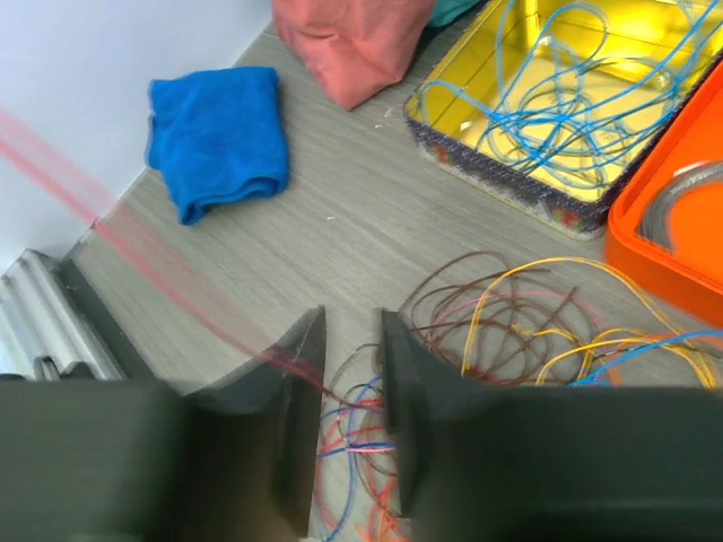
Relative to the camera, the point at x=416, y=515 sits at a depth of 3.1 in.
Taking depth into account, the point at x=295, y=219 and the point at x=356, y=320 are 4.8 in apart.
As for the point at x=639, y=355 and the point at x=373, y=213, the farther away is the point at x=373, y=213.
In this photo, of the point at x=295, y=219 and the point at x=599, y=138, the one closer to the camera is the point at x=599, y=138.
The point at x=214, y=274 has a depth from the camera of 17.0 in.
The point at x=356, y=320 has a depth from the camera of 14.0 in.
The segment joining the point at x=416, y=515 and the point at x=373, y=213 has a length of 12.7 in.
